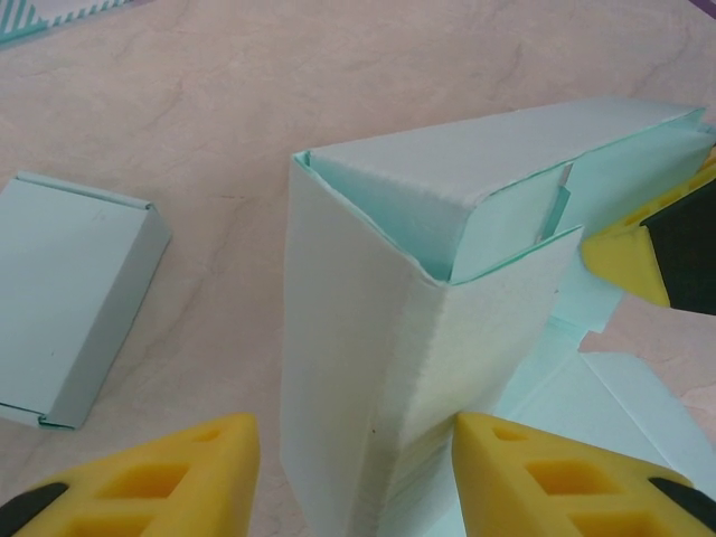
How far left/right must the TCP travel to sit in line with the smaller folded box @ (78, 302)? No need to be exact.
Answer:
left by 7 inches
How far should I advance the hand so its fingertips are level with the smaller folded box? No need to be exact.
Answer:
7 inches
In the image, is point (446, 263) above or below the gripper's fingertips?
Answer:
above
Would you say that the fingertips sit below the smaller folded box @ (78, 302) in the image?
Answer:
yes
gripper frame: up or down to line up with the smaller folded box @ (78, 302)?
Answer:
down
